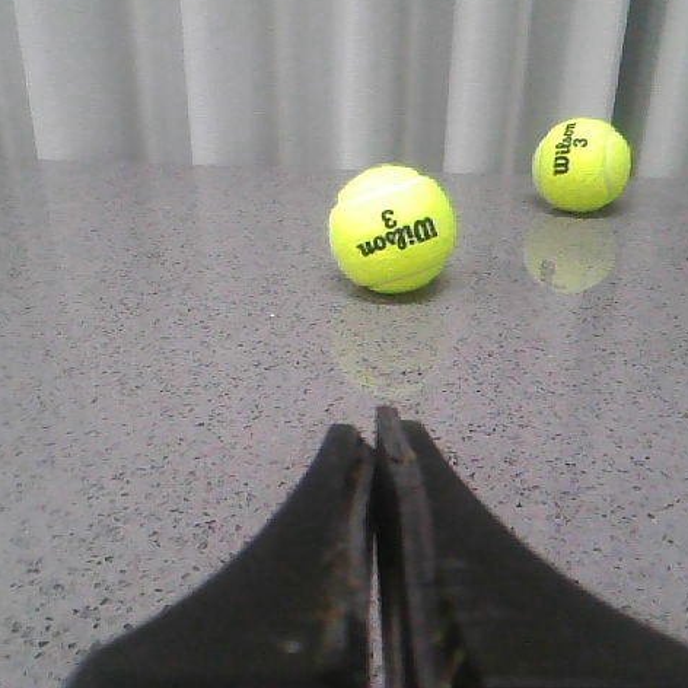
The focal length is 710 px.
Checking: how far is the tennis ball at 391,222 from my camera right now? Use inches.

14.1 inches

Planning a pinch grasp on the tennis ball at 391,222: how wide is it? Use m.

0.065 metres

